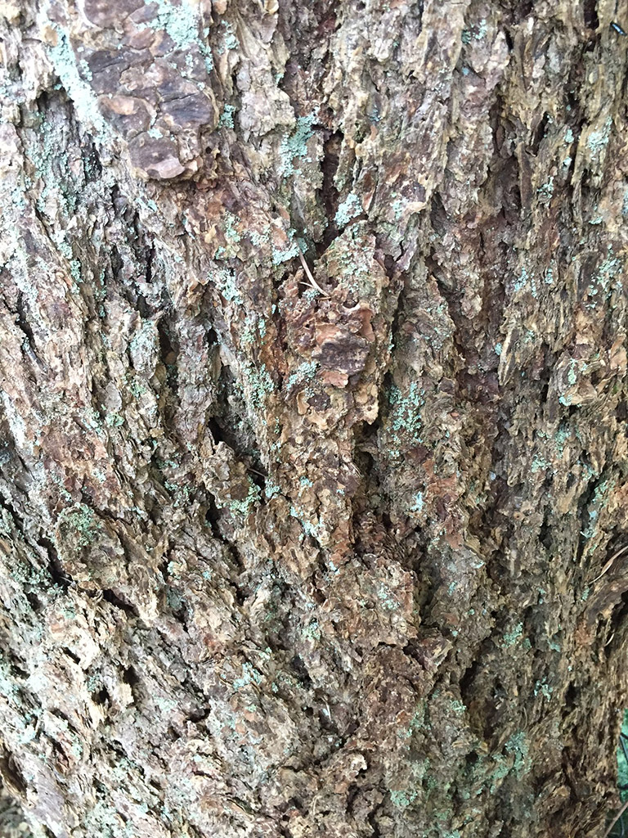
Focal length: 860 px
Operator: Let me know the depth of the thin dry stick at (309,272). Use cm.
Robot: 40.0 cm
